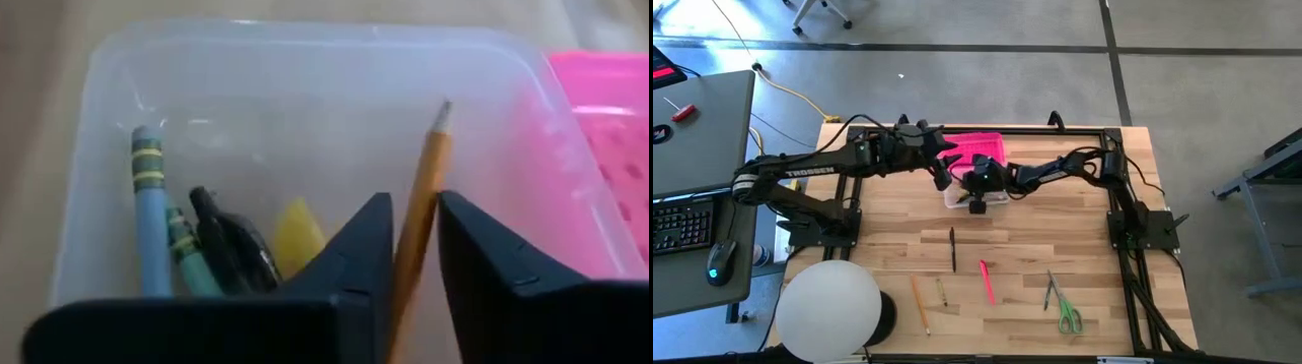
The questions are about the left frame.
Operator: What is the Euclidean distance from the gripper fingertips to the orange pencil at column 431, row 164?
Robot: The fingertips are 1.3 cm from the orange pencil at column 431, row 164.
